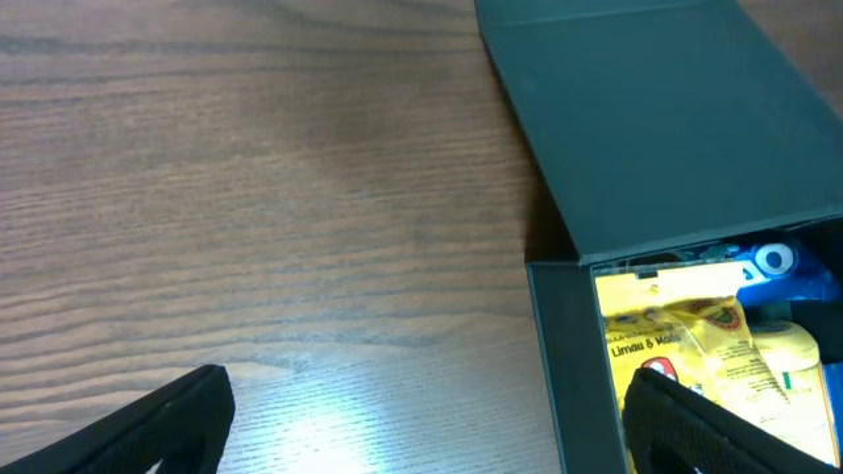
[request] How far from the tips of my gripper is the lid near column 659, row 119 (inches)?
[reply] approx 9.5 inches
